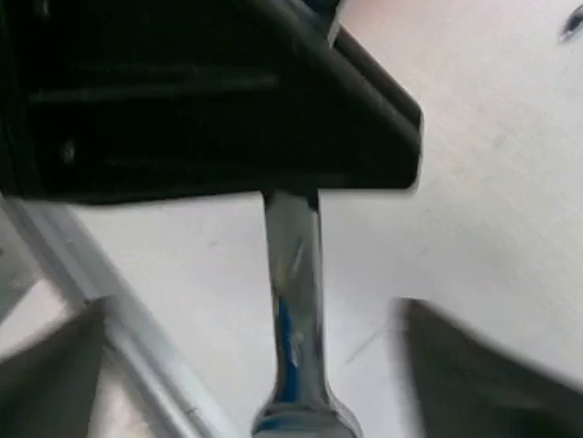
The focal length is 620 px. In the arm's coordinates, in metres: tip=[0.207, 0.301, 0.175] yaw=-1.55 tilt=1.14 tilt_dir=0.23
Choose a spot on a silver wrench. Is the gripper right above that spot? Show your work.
Silver wrench: at (301, 410)
Spot straight below the gripper: (410, 347)
Error right in the image ≈ 0.008 m (measured in the arm's xy plane; from this camera angle, the point appears left of the landing spot)
Error up in the image ≈ -0.022 m
Image right, in the arm's axes = (cos(yaw), sin(yaw)) = (cos(-1.55), sin(-1.55)) = (0.021, -1.000)
Image up, in the arm's axes = (-sin(yaw), cos(yaw)) = (1.000, 0.021)
Move = error right × image right + error up × image up = 0.008 × (0.021, -1.000) + (-0.022) × (1.000, 0.021) = (-0.022, -0.008) m
Goal = tip + move = (0.207, 0.301) + (-0.022, -0.008) = (0.185, 0.293) m
Distance to move = √((-0.022)² + (-0.008)²) = 0.023 m
Lined up (within 0.02 m)? 0.023 ≥ 0.02, so no
